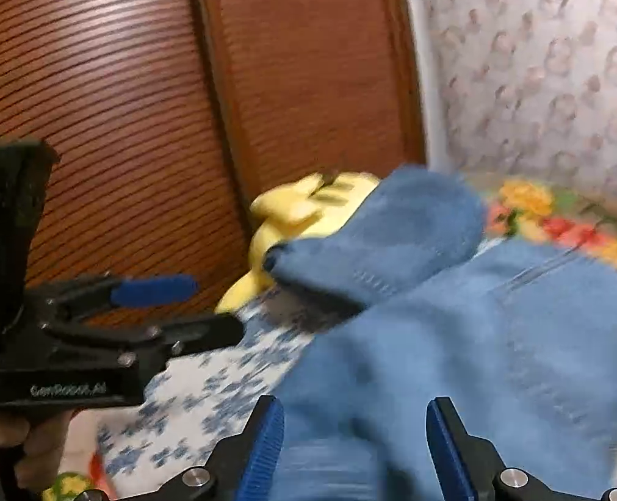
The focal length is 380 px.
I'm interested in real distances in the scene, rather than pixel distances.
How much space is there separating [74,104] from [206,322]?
0.655m

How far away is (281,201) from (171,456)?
630 millimetres

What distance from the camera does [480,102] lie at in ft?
6.264

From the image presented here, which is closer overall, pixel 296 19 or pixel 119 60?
pixel 119 60

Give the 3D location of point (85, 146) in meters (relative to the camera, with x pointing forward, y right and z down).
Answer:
(0.661, -0.442, -0.222)

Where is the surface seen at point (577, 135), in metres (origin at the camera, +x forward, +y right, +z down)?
(1.565, 1.319, -0.655)

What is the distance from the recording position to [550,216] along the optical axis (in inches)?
41.63

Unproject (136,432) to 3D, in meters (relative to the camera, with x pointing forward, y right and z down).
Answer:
(0.318, -0.172, 0.166)

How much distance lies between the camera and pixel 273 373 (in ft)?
1.195

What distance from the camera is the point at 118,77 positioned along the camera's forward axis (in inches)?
26.51

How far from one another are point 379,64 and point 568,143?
1.161 meters

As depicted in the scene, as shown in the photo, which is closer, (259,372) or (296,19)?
(259,372)

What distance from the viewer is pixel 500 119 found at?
6.114ft

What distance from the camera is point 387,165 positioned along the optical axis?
131.3 centimetres

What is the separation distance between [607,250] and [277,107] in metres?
0.971

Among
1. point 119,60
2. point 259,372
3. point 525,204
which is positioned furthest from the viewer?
point 525,204

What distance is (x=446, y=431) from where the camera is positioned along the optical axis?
88 mm

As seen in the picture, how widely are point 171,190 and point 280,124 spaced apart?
34.4 centimetres

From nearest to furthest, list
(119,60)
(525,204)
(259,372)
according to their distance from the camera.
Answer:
(259,372), (119,60), (525,204)

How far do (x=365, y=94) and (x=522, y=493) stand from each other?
1252mm

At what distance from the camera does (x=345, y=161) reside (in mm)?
1176

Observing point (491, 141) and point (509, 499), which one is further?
point (491, 141)

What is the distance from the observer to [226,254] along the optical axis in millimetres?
943
